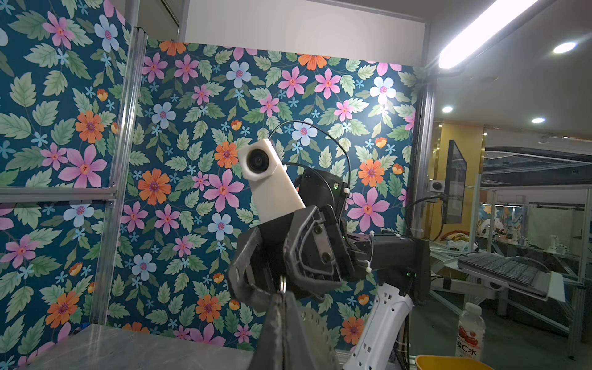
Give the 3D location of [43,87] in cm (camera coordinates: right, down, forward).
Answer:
(-57.7, -22.6, 49.5)

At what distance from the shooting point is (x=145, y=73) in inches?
29.61

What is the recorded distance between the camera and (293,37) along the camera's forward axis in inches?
32.63

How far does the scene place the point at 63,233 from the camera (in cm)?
58.5

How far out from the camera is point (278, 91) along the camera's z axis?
72.5 cm

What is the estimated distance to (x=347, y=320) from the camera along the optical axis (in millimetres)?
708

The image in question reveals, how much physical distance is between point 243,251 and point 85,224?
2.452ft

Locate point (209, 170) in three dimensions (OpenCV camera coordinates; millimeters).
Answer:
(-264, -55, 731)

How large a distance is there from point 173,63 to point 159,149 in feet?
0.971

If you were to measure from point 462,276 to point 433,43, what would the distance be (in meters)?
0.827

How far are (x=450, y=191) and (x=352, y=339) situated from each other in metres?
0.542

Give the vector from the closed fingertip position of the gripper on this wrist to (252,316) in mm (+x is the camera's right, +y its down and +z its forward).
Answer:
(-107, 367, 621)

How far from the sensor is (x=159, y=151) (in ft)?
2.426

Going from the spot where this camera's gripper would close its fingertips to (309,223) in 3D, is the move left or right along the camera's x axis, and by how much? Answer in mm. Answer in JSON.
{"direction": "right", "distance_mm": 23}

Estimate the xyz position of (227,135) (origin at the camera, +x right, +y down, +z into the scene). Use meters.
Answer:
(-0.202, -0.170, 0.731)

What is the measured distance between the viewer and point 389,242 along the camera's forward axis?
1.264ft

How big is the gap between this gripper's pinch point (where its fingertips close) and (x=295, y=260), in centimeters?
5.5

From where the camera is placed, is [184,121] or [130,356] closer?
[130,356]

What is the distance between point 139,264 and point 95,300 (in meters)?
0.167

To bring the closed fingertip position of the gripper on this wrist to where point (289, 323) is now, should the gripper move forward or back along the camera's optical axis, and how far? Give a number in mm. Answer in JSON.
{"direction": "back", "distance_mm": 18}

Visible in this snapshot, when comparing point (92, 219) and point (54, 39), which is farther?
point (92, 219)

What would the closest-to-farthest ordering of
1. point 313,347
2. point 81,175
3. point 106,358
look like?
point 313,347, point 106,358, point 81,175

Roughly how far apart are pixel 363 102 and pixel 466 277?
24.23 inches

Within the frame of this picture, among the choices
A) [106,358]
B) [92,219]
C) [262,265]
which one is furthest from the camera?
[92,219]

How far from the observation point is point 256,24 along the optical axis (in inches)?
32.54

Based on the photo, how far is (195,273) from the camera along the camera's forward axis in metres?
0.724

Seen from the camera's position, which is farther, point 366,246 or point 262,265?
point 366,246
